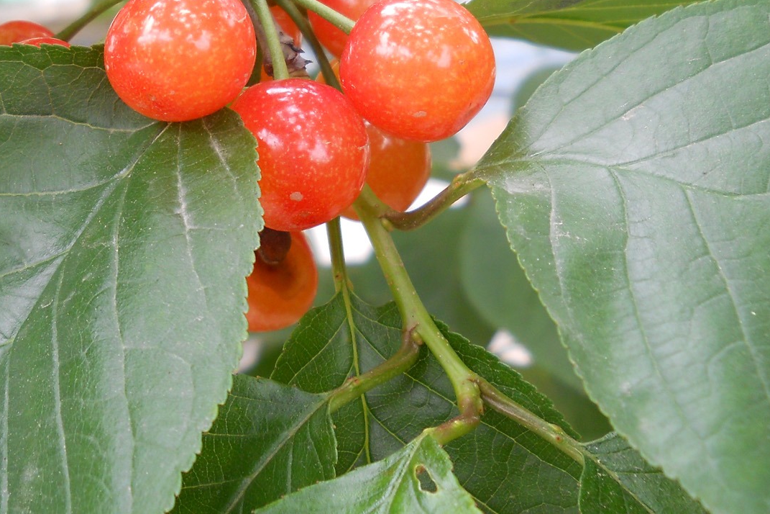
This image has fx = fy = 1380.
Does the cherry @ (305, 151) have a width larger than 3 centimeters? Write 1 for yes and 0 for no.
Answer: 0
